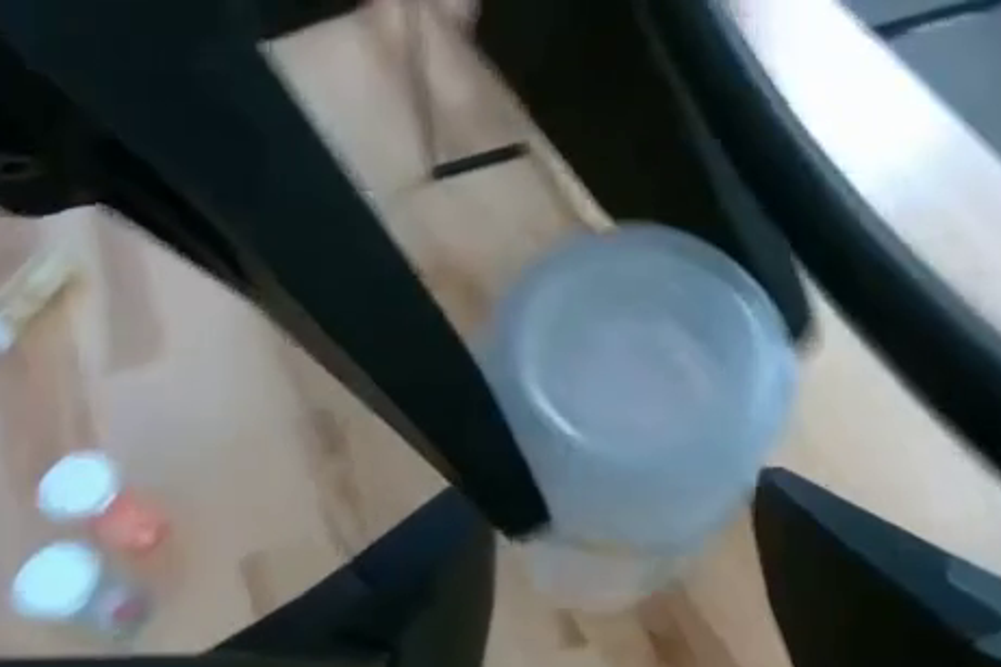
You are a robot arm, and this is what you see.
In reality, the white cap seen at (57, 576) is 1.1 inches wide.
